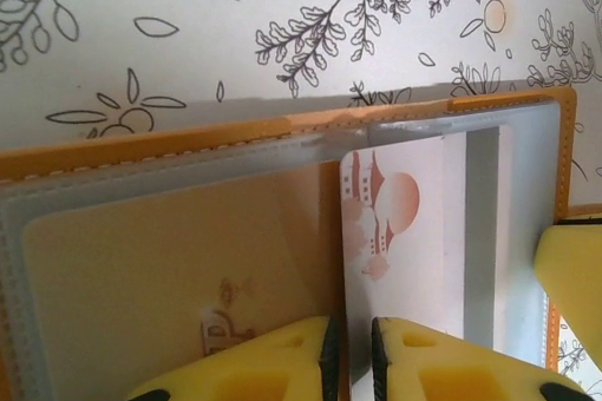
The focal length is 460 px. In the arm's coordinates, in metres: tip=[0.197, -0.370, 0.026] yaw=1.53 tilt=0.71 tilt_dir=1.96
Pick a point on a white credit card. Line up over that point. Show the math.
White credit card: pixel (409, 229)
Where the gripper would land: (355, 337)
Offset right in the picture ≈ 0.013 m
Offset up in the picture ≈ 0.022 m
Picture right, in the arm's axes = (cos(yaw), sin(yaw)) = (cos(1.53), sin(1.53)) = (0.041, 0.999)
Picture up, in the arm's axes = (-sin(yaw), cos(yaw)) = (-0.999, 0.041)
Move = offset right × picture right + offset up × picture up = 0.013 × (0.041, 0.999) + 0.022 × (-0.999, 0.041) = (-0.021, 0.014) m
Target = tip + move = (0.197, -0.370) + (-0.021, 0.014) = (0.176, -0.356) m
Length of the move = √((-0.021)² + 0.014²) = 0.025 m
Lined up already (within 0.02 m)? 0.025 ≥ 0.02, so no
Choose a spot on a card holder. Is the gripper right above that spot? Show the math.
Card holder: pixel (201, 140)
Where the gripper would land: (355, 337)
Offset right in the picture ≈ -0.027 m
Offset up in the picture ≈ 0.043 m
Picture right, in the arm's axes = (cos(yaw), sin(yaw)) = (cos(1.53), sin(1.53)) = (0.041, 0.999)
Picture up, in the arm's axes = (-sin(yaw), cos(yaw)) = (-0.999, 0.041)
Move = offset right × picture right + offset up × picture up = -0.027 × (0.041, 0.999) + 0.043 × (-0.999, 0.041) = (-0.044, -0.025) m
Target = tip + move = (0.197, -0.370) + (-0.044, -0.025) = (0.153, -0.395) m
Length of the move = √((-0.044)² + (-0.025)²) = 0.051 m
Lined up (within 0.02 m)? 0.051 ≥ 0.02, so no
